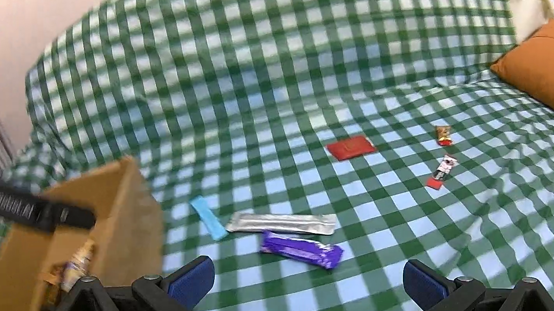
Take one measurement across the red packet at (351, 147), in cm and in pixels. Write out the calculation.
Physical size ~ 8.0 cm
Endpoints: (331, 153), (370, 142)
Size in the image = sqrt((370 - 331)**2 + (153 - 142)**2) = 41 px
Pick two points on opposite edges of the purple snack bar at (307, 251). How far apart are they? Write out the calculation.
Physical size ~ 10.7 cm
Endpoints: (262, 242), (340, 258)
Size in the image = sqrt((340 - 262)**2 + (258 - 242)**2) = 80 px
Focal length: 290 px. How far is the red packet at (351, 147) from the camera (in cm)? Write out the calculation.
Depth = focal length * physical size / size in the image = 290 * 8.0 / 41 = 56.6 cm
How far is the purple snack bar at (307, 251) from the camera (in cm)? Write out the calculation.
Depth = focal length * physical size / size in the image = 290 * 10.7 / 80 = 38.8 cm
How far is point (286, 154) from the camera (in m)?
0.567
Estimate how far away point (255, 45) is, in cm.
60.5
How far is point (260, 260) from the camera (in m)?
0.384
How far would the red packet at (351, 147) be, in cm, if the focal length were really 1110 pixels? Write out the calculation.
Depth = focal length * physical size / size in the image = 1110 * 8.0 / 41 = 216.6 cm
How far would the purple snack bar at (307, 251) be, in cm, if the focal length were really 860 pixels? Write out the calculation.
Depth = focal length * physical size / size in the image = 860 * 10.7 / 80 = 115.0 cm
